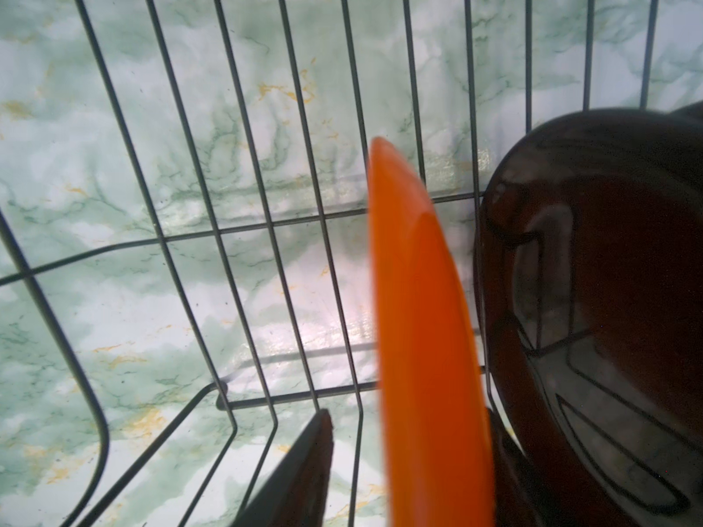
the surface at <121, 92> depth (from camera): 17 cm
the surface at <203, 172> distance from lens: 17 cm
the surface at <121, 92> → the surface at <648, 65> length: 27 cm
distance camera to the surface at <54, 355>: 22 cm
